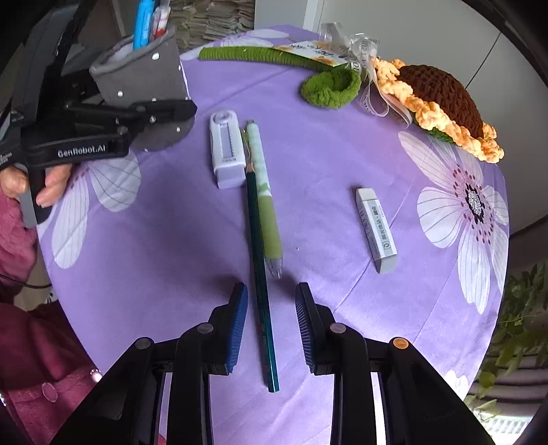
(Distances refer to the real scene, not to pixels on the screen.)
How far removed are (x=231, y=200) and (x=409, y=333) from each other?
17.1cm

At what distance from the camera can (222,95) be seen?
189 millimetres

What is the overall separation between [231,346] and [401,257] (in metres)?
0.14

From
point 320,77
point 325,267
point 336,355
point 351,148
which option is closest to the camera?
point 336,355

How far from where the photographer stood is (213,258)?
13.5cm

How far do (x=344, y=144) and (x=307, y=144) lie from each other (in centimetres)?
3.7

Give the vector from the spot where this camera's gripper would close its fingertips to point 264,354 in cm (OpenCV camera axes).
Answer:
(-0.6, 3.9, -1.1)

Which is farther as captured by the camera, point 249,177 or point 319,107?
point 319,107

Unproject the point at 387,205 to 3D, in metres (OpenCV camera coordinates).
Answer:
(0.097, -0.024, 0.159)

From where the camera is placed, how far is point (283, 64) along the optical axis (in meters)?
0.21

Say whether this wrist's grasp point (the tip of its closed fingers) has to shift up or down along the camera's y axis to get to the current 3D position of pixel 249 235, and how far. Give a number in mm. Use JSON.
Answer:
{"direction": "up", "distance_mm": 35}

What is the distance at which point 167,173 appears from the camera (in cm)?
15.3

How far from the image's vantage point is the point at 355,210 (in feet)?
0.51

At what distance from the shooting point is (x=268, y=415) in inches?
4.04

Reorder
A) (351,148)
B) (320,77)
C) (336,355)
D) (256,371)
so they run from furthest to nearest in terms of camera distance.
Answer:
(320,77) → (351,148) → (256,371) → (336,355)

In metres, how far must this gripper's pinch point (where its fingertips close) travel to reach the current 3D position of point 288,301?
0.01

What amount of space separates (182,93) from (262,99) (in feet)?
0.30

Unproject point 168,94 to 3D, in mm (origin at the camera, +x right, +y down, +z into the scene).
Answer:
(-78, -105, 119)

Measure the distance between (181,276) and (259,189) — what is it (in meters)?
0.08

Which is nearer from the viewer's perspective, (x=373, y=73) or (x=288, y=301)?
(x=288, y=301)

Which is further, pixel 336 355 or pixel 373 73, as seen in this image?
pixel 373 73

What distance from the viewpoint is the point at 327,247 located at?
14.3 cm

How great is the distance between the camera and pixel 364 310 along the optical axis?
13.0cm

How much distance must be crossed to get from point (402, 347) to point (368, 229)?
98 mm

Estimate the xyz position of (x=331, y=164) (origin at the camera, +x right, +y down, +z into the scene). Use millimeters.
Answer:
(49, -59, 167)

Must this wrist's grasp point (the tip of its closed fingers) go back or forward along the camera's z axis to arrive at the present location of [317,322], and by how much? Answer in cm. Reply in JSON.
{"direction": "back", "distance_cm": 4.7}

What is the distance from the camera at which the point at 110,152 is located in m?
0.09
